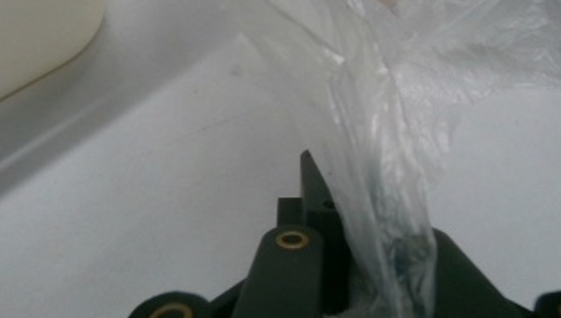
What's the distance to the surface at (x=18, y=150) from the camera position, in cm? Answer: 12.3 cm
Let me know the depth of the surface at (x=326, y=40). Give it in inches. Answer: 4.6 in
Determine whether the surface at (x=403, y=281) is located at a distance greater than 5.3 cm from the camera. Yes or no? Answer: yes
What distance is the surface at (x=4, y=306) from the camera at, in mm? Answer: 103 mm
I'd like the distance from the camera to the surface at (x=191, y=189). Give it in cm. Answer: 12.3 cm
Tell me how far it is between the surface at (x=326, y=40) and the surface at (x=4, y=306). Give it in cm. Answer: 11.4 cm
